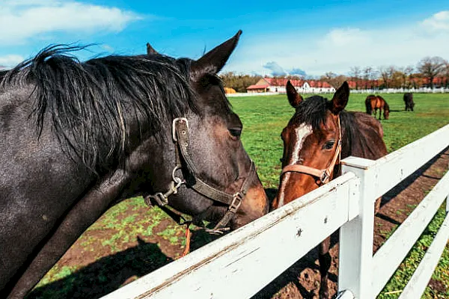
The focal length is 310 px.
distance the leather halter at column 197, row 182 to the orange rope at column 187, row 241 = 359 mm.
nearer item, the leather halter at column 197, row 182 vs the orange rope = The leather halter.
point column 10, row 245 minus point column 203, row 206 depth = -315 mm.
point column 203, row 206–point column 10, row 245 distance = 569 mm.
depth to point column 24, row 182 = 782 mm.
